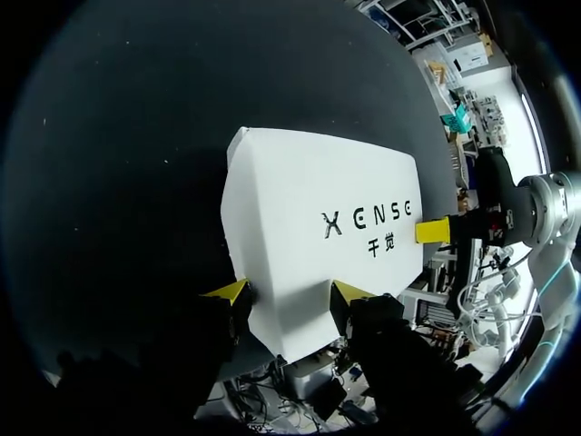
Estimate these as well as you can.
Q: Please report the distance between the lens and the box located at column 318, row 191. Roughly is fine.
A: about 11 centimetres
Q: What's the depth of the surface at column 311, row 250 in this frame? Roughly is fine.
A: about 11 centimetres
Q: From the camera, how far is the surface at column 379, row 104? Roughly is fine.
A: about 23 centimetres
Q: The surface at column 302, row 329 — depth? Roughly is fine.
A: about 10 centimetres
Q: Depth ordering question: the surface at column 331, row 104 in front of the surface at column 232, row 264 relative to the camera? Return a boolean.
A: false
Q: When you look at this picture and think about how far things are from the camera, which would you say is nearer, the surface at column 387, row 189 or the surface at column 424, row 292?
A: the surface at column 387, row 189
